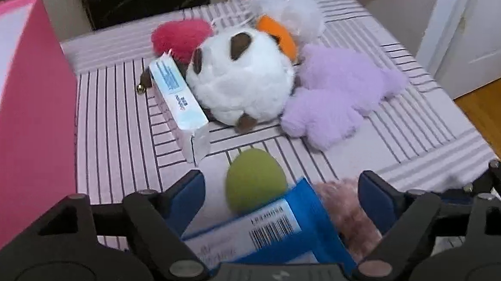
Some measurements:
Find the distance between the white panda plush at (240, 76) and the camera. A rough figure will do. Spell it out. twenty-two centimetres
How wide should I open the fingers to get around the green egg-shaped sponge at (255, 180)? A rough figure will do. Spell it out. four centimetres
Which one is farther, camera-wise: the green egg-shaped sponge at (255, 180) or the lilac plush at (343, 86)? the lilac plush
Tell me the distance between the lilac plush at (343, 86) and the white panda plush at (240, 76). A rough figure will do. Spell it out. eight centimetres
